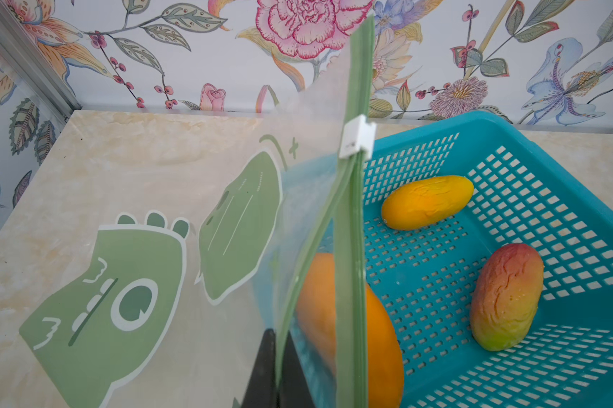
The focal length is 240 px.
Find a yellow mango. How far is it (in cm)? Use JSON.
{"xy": [427, 201], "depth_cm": 29.5}
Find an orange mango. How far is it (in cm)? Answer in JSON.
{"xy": [380, 354], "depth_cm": 20.5}
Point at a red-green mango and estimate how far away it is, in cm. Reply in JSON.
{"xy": [506, 296], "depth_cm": 24.6}
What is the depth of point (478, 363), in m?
0.25
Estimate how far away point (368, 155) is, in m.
0.08
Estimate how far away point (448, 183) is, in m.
0.31
